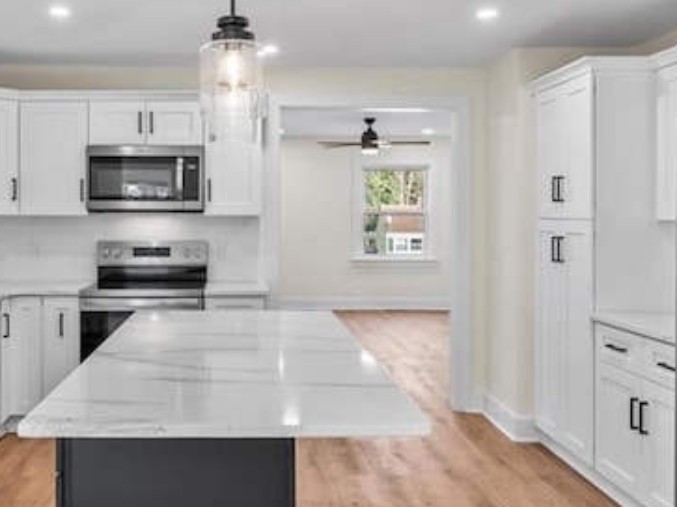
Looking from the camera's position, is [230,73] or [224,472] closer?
[224,472]

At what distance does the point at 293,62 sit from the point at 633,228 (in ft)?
7.94

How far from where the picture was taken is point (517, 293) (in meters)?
4.73

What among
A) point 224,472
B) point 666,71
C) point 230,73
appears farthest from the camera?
point 666,71

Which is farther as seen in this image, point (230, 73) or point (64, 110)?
point (64, 110)

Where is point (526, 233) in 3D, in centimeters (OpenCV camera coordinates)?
(121, -13, 469)

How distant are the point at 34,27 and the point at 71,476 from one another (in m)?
3.02

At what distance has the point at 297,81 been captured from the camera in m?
5.04

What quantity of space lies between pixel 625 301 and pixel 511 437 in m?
1.25

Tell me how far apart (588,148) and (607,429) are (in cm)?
147

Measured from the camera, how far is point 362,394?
186 cm

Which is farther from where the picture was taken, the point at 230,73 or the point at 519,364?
the point at 519,364

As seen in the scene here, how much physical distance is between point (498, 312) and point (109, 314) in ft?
8.86

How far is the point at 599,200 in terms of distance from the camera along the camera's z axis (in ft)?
12.8

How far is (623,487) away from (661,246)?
131 cm

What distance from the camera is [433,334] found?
838cm

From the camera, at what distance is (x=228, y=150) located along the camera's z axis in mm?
4741

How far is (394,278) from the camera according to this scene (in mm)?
10219

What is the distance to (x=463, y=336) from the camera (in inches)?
206

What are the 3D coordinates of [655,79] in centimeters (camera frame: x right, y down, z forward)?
(165, -93, 389)

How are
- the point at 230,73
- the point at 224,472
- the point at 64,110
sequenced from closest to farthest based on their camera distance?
the point at 224,472 < the point at 230,73 < the point at 64,110

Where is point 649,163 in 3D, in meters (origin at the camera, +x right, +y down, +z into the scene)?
(1.65, -0.49, 3.94)

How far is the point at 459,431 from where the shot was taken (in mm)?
4753
